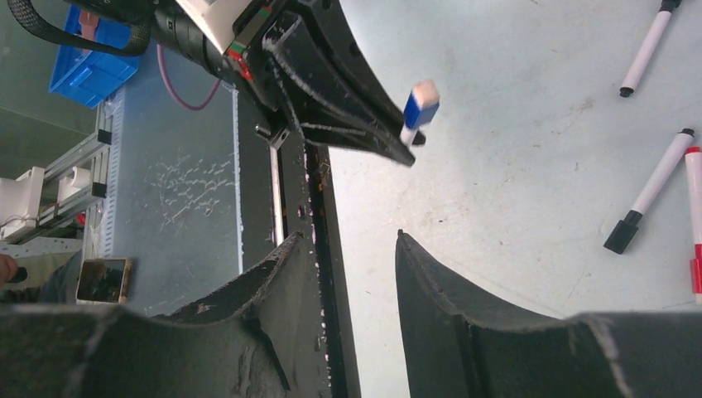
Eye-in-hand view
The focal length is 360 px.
**Question:** How far does the arm still need to advance before the fingertips are even with the marker at [622, 234]? Roughly is fine. Write numbers in words.
**Answer:** Six centimetres

**Question:** Sideways adjustment for the marker at [622, 234]? Roughly is fine. Write numbers in words.
**Answer:** Twenty centimetres right

